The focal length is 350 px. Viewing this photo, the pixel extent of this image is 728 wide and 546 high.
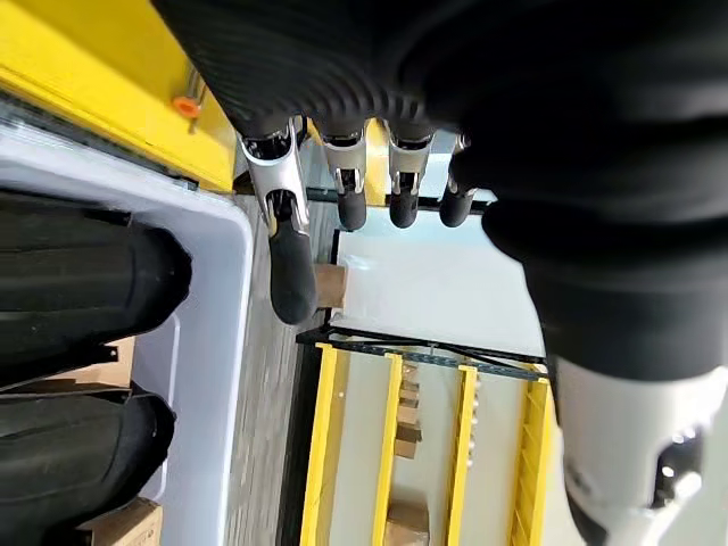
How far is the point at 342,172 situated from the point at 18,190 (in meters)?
0.233

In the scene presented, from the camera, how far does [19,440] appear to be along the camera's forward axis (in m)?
0.270

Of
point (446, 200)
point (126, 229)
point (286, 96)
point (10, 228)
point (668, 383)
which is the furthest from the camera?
point (126, 229)

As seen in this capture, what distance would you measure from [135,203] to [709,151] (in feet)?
1.144

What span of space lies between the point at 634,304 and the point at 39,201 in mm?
333

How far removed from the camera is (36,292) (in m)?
0.263

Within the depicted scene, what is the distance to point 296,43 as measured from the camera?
2.46 inches

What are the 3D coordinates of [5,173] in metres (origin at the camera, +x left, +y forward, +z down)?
(0.211, 0.203, -0.069)

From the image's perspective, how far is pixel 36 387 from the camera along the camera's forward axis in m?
0.270

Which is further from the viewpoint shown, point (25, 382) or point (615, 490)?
point (25, 382)

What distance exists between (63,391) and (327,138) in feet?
1.026

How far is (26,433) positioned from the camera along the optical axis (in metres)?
0.275

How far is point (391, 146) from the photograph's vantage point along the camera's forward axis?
0.153 metres

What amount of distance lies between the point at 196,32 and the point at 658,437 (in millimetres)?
103

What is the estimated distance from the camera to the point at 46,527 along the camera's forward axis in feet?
0.973

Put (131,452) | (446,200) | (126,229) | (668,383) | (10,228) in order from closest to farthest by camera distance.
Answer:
(668,383) → (446,200) → (10,228) → (126,229) → (131,452)

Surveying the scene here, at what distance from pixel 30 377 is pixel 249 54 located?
0.307m

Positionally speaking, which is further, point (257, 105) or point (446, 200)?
point (446, 200)

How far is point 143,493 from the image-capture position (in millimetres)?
423

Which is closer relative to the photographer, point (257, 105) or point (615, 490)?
point (615, 490)

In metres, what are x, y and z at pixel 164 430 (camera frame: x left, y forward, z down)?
(0.248, 0.427, 0.164)

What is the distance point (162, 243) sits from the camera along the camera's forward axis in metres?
0.385

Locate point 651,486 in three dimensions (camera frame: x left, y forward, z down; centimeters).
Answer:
(-4.5, 5.7, 3.1)
